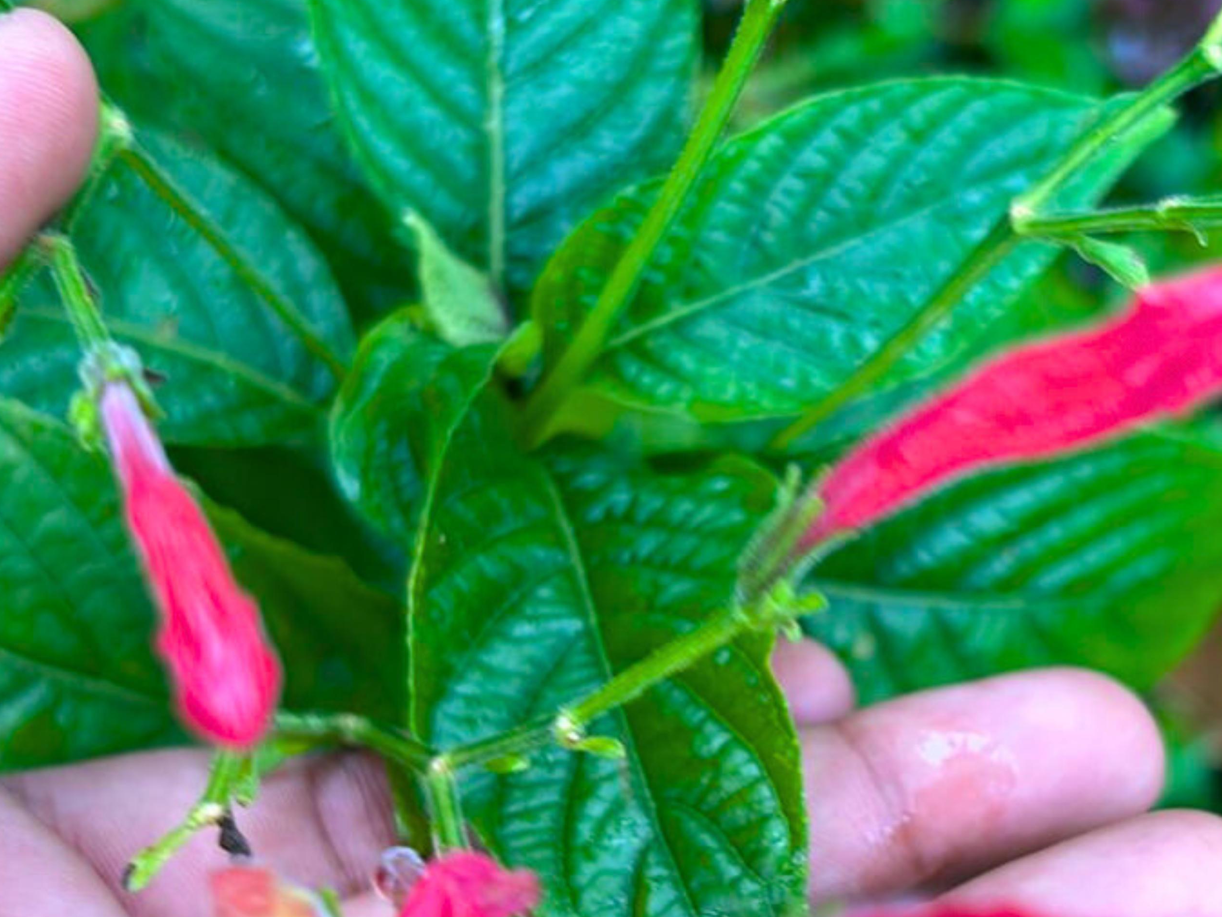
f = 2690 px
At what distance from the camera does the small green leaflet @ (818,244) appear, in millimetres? 215 mm
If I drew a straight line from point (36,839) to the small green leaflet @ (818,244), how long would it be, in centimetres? 8.0 cm
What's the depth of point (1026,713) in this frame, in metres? 0.235 m
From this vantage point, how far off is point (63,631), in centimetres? 22.1 cm
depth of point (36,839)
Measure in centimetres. 22.0 cm
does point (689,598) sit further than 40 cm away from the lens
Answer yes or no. no
